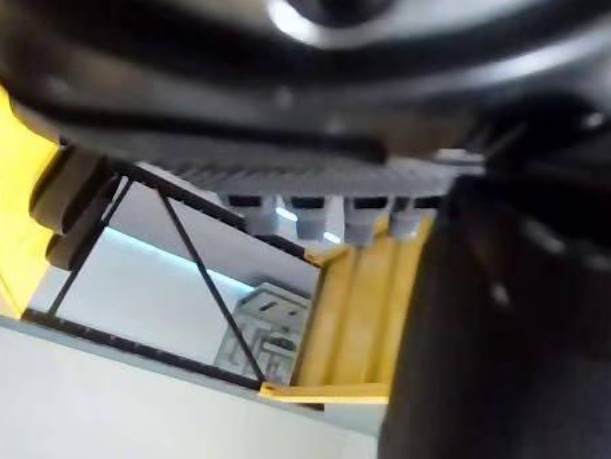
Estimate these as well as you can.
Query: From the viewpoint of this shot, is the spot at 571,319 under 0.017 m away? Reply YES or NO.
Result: NO.
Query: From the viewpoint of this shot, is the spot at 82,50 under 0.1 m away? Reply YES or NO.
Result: YES.
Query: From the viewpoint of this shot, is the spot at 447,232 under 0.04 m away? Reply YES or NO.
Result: NO.
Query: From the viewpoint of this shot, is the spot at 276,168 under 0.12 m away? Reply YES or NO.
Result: YES.
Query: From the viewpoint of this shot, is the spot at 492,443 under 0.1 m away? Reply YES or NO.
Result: YES.
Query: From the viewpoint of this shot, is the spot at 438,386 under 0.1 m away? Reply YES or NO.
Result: YES.
